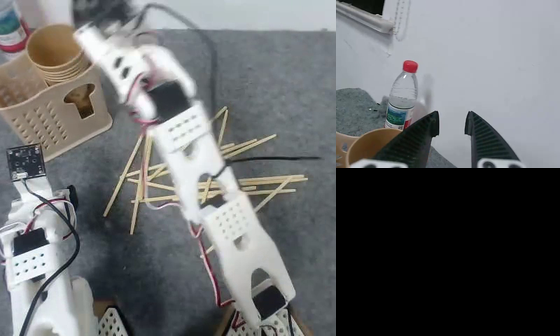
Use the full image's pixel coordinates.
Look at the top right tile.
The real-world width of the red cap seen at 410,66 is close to 3cm.
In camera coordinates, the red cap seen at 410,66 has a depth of 32cm.
